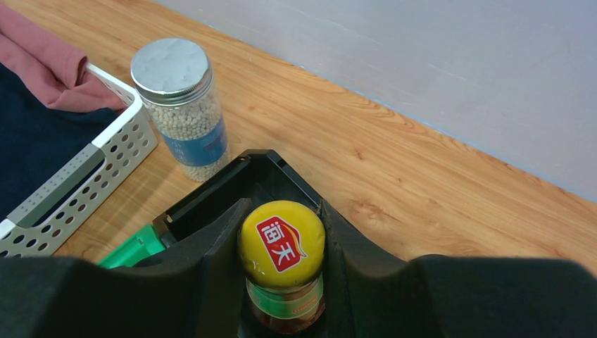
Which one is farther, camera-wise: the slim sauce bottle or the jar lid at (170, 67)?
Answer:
the jar lid
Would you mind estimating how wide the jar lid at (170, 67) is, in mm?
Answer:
55 millimetres
